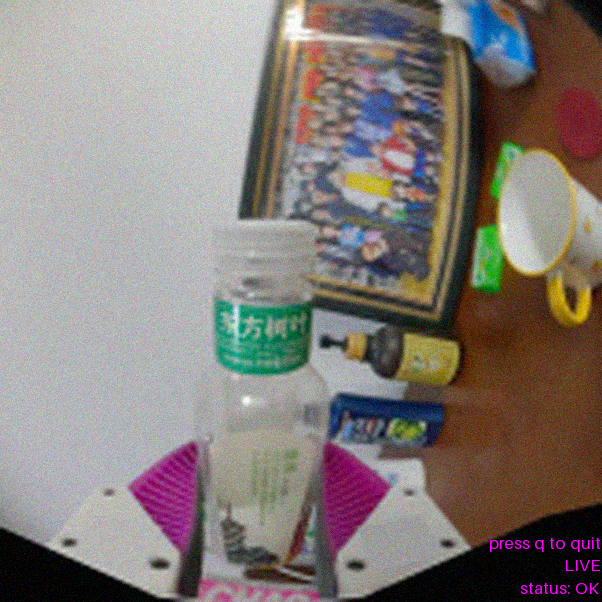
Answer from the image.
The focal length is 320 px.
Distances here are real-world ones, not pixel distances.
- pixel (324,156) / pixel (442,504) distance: 51.2 cm
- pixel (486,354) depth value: 34.8 cm
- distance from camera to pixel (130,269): 51.3 cm
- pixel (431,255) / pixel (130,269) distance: 49.8 cm
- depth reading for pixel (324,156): 43.2 cm
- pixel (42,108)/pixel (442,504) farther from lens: pixel (42,108)
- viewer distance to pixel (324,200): 44.6 cm
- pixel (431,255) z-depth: 43.6 cm
